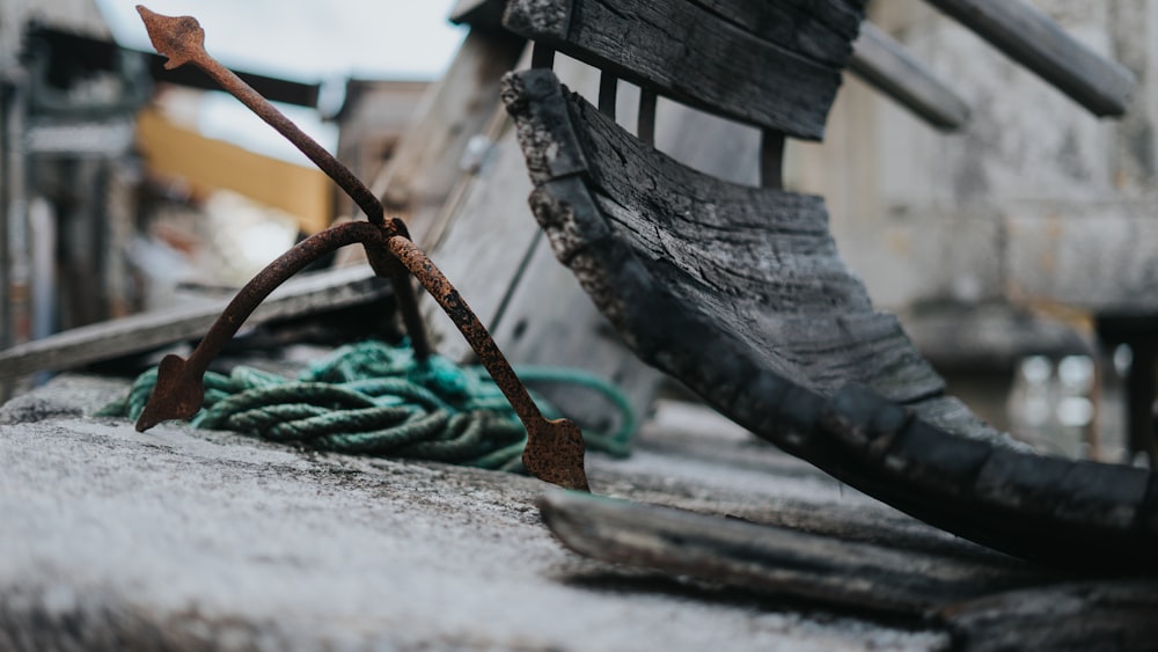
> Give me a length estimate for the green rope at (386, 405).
Approximately 571 millimeters
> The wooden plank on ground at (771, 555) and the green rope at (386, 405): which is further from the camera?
The green rope
